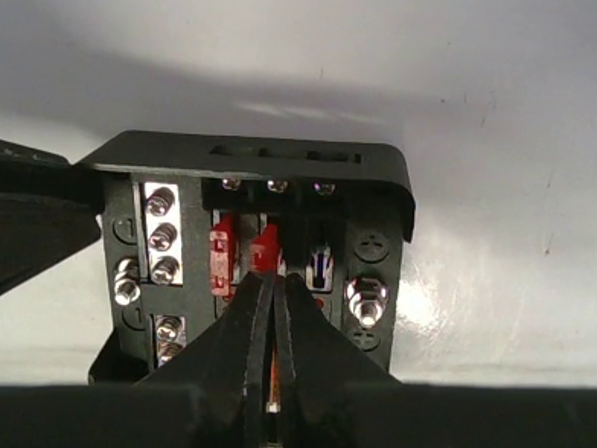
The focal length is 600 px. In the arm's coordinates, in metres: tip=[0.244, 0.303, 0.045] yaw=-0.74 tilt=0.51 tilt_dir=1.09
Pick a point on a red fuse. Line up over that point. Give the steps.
Red fuse: at (224, 232)
Where the gripper would land: (283, 227)
Offset right in the image ≈ -0.011 m
Offset up in the image ≈ 0.012 m
Image right, in the arm's axes = (cos(yaw), sin(yaw)) = (cos(-0.74), sin(-0.74)) = (0.738, -0.674)
Image up, in the arm's axes = (-sin(yaw), cos(yaw)) = (0.674, 0.738)
Move = offset right × image right + offset up × image up = -0.011 × (0.738, -0.674) + 0.012 × (0.674, 0.738) = (0.000, 0.016) m
Goal = tip + move = (0.244, 0.303) + (0.000, 0.016) = (0.244, 0.319) m
Length of the move = √(0.000² + 0.016²) = 0.016 m
Already lined up (within 0.02 m)? 0.016 < 0.02, so yes
